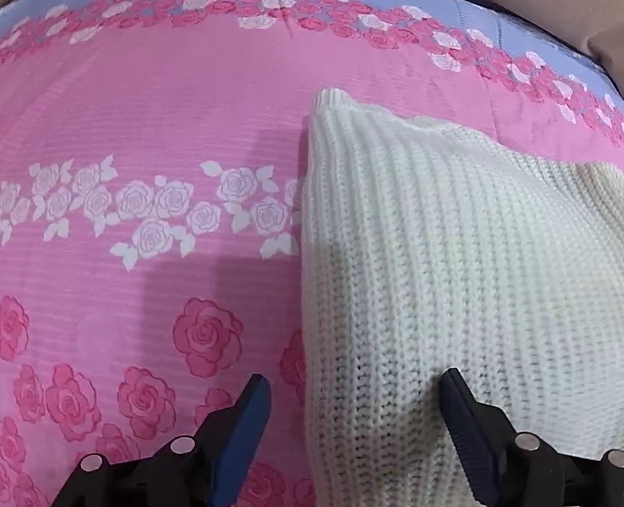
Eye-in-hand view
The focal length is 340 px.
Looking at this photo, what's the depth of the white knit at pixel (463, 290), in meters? Roughly 0.115 m.
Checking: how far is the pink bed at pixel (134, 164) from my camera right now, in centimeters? 18.6 cm from the camera.
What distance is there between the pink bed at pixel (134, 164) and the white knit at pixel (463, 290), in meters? Roughly 0.195 m in a straight line.
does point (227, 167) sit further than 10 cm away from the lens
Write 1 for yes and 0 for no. 1
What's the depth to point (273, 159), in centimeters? That's 20.0 cm.
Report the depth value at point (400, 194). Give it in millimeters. It's 130 mm away.
